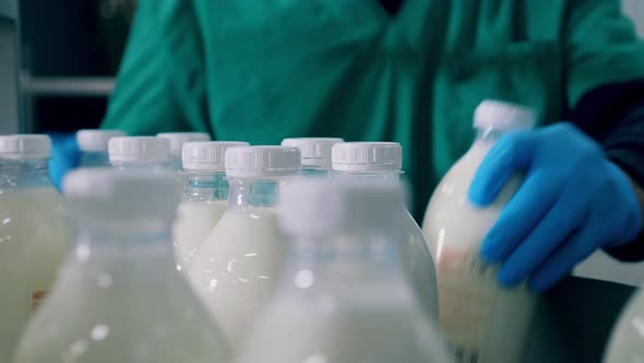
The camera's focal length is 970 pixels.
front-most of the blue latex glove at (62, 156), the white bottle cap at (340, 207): white bottle cap
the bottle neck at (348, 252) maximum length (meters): 0.037
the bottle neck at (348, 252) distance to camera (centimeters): 32.2
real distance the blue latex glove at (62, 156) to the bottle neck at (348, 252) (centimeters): 60.8
